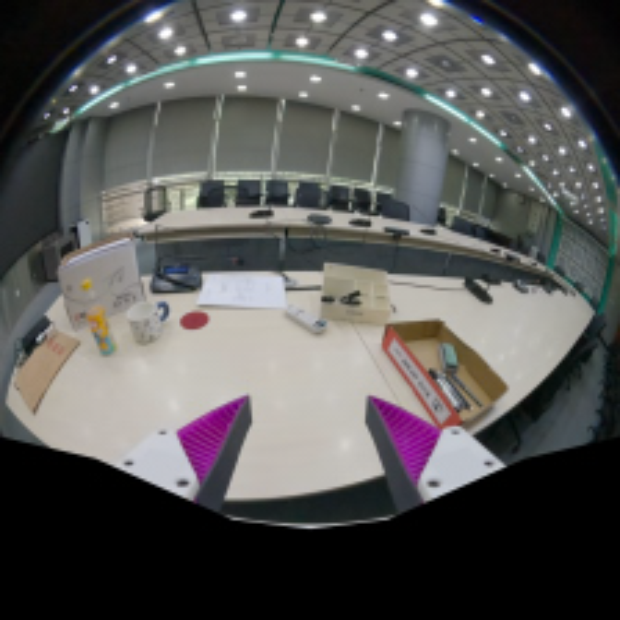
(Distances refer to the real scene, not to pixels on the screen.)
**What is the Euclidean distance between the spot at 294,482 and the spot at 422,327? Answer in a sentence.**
That's roughly 55.6 cm.

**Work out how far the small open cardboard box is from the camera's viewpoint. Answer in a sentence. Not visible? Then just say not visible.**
That's 68.5 cm.

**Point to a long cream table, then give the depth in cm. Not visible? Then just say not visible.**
278,388, 49.4 cm

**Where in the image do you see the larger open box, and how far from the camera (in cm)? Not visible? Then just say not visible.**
444,372, 56.4 cm

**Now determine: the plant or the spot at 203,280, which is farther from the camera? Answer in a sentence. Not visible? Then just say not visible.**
not visible

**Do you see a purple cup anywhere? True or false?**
False.

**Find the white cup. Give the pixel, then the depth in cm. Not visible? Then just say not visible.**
150,322, 52.6 cm

